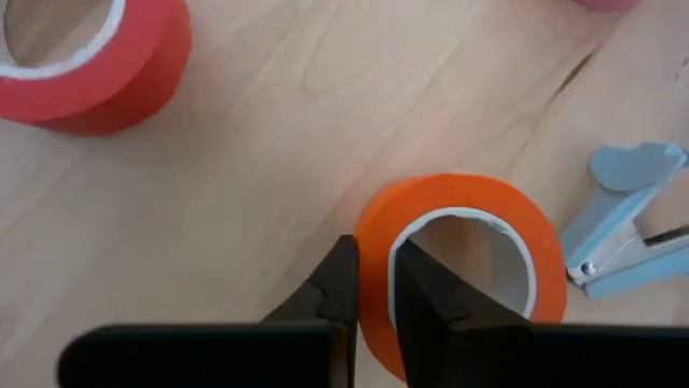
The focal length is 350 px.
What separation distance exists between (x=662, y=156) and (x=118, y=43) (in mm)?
156

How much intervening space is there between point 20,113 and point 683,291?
23.5 centimetres

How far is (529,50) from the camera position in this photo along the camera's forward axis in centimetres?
12.9

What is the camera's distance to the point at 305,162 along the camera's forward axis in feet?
0.37

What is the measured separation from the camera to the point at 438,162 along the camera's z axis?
12.2 centimetres

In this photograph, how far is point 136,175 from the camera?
0.340ft

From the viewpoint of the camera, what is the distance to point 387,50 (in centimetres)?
11.8

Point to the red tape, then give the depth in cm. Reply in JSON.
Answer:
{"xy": [86, 54], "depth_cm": 8.1}

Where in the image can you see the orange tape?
(463, 269)

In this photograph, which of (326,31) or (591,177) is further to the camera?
(591,177)

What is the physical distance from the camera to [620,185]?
114 millimetres

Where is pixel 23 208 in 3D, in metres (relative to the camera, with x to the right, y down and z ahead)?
(-0.091, 0.005, 0.098)

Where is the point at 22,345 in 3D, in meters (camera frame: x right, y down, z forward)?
(-0.091, 0.043, 0.098)

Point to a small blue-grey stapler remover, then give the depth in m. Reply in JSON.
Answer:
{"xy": [629, 226], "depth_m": 0.115}

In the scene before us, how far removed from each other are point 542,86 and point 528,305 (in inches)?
3.23

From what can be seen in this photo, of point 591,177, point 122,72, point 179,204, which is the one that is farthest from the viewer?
point 591,177

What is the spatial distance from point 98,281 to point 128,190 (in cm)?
2.8

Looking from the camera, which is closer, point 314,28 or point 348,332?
point 348,332

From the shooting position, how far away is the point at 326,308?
0.06m

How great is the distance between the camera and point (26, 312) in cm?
9.9
